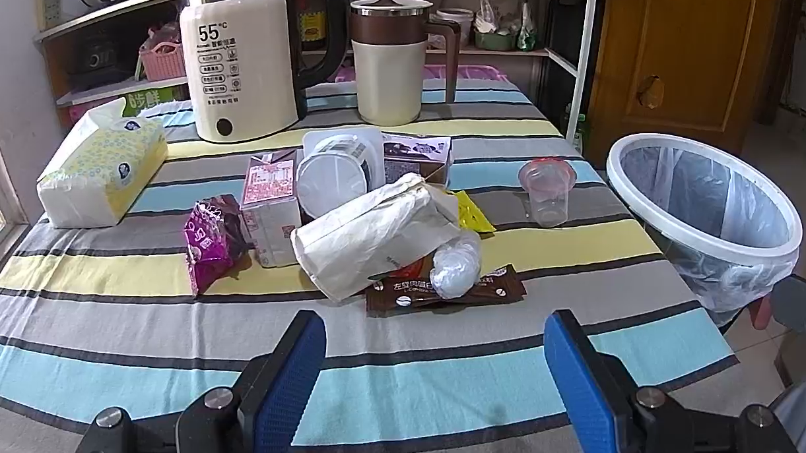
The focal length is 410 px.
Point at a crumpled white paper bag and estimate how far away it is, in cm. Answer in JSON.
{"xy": [370, 237], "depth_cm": 21.4}
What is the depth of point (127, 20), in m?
0.893
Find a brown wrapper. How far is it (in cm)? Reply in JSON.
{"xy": [408, 295], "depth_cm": 22.9}
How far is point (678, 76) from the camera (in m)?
1.222
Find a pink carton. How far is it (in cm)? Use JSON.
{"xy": [271, 207], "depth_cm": 23.2}
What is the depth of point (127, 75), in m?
0.961
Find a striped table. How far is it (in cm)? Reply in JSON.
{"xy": [377, 382], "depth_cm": 19.2}
